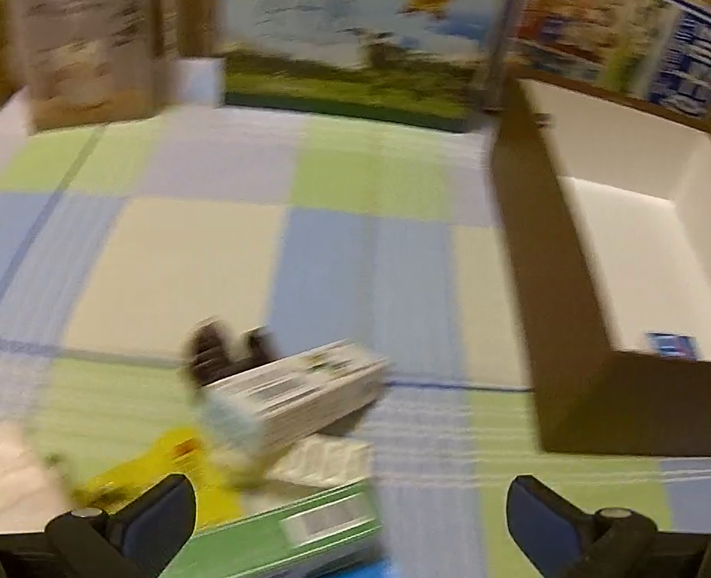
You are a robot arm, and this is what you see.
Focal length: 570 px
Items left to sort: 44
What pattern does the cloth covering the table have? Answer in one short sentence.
It has a checked pattern of coloured squares and stripes.
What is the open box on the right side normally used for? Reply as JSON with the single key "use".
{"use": "holding or storing items"}
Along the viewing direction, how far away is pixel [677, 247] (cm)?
54.9 cm
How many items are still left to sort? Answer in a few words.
44 items
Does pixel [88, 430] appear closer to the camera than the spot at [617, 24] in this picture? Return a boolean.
true
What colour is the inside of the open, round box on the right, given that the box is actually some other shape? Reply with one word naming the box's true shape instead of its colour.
Rectangular
